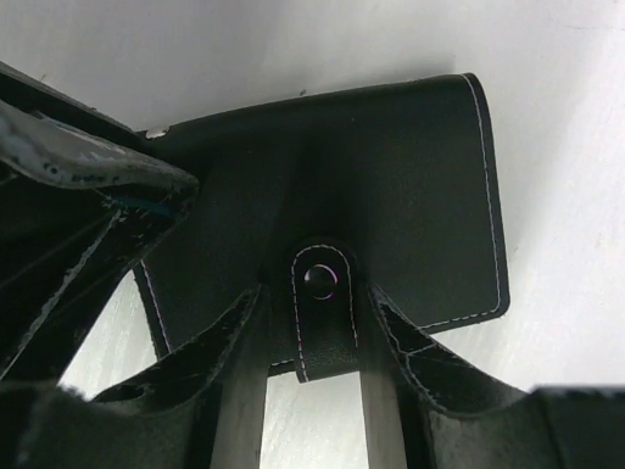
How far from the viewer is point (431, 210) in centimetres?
14.5

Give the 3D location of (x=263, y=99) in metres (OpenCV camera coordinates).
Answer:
(-0.013, -0.038, 0.146)

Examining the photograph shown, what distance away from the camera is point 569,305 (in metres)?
0.17

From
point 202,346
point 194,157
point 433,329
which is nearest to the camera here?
point 202,346

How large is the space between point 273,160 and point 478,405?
0.283ft

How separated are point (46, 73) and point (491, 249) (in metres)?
0.13

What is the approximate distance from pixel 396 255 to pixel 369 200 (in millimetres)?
18

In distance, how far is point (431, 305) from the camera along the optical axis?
152 millimetres

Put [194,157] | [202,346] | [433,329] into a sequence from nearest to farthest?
1. [202,346]
2. [194,157]
3. [433,329]

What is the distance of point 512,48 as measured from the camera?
0.15 metres

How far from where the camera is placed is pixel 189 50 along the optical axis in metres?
0.14

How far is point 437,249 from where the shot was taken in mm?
148

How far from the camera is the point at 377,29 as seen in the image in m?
0.15

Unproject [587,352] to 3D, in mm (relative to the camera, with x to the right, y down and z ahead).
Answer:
(95, 41, 180)

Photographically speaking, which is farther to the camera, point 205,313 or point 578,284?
point 578,284

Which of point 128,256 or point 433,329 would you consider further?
point 433,329

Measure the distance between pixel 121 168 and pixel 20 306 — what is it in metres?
0.03

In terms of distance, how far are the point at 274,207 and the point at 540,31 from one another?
95mm

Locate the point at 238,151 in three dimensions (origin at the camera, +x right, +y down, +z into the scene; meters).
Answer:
(-0.019, -0.021, 0.135)

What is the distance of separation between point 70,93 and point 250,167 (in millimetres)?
52

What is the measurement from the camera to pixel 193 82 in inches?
5.62

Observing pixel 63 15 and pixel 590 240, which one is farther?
pixel 590 240

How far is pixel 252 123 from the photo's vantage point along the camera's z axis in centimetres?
13.5
